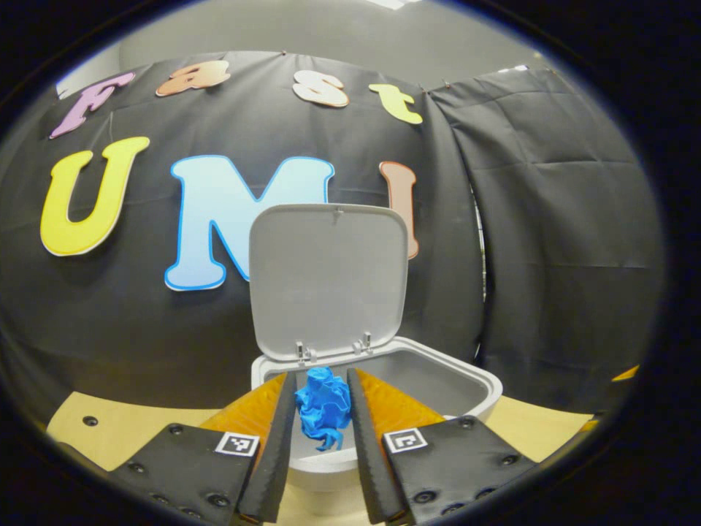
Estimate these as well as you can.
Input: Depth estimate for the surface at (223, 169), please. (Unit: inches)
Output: Somewhere near 17.7 inches.
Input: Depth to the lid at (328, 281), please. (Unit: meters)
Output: I'd estimate 0.285 meters.
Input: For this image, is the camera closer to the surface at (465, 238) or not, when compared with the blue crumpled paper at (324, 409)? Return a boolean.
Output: False
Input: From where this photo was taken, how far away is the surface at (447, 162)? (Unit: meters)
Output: It's 0.916 meters away.
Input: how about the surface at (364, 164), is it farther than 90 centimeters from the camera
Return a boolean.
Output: False
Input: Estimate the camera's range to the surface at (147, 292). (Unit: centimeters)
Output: The camera is 35.1 centimeters from the surface at (147, 292).
